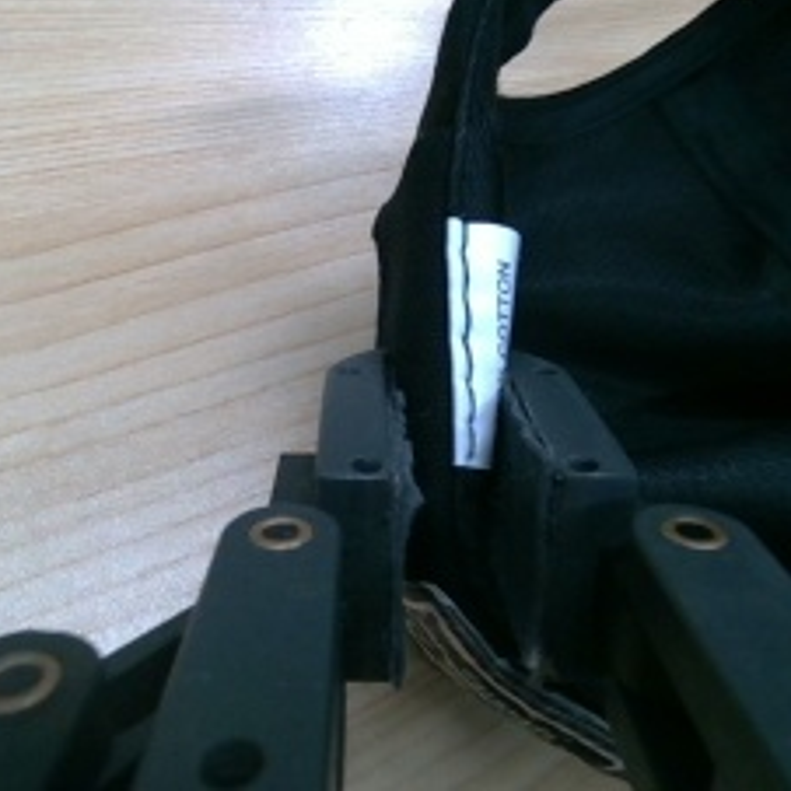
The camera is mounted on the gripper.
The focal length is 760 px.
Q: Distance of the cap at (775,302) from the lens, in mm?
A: 127mm
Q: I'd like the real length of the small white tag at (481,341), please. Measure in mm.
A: 29mm
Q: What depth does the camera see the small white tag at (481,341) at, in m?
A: 0.090m
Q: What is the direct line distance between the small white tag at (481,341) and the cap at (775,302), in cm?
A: 6.8cm
